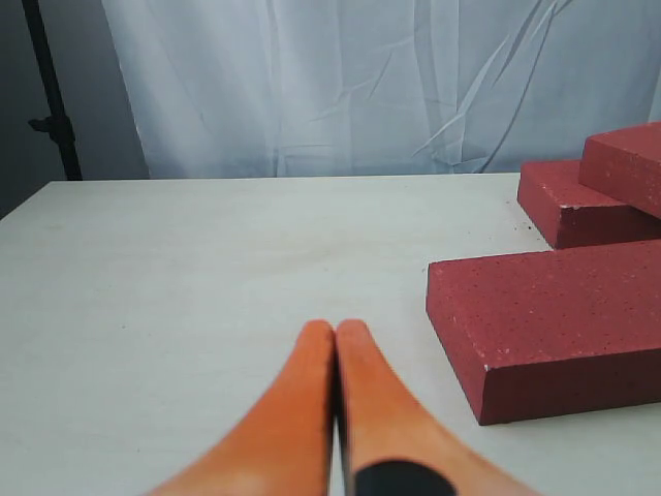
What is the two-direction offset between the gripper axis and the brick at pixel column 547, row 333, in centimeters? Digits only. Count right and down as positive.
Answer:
13.9, 10.9
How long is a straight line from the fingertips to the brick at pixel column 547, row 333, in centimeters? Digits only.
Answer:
25.5
